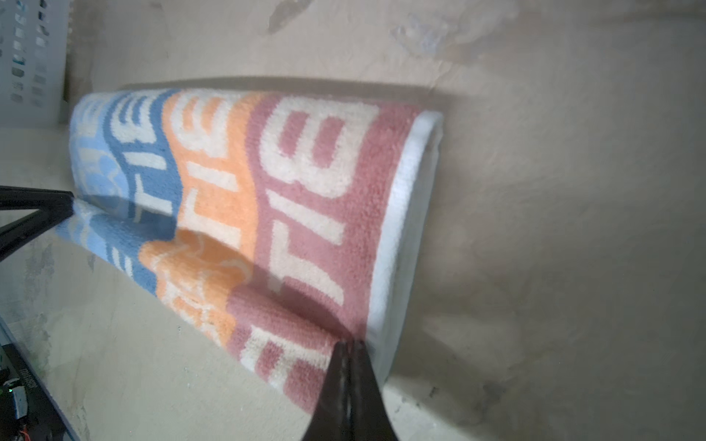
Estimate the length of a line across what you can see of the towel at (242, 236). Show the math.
True size ≈ 11.1 cm
Edge pixels: (228, 351), (260, 92)
Size in the image = √((260 − 228)² + (351 − 92)²) = 261 px
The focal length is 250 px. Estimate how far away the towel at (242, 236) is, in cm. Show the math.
Distance = focal length × true size / size in the image = 250 × 11.1 / 261 = 10.6 cm
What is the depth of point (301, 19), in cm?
12.8
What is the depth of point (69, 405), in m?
0.26
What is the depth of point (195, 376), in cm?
16.9
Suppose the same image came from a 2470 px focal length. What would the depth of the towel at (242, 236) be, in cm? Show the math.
Distance = focal length × true size / size in the image = 2470 × 11.1 / 261 = 105.0 cm
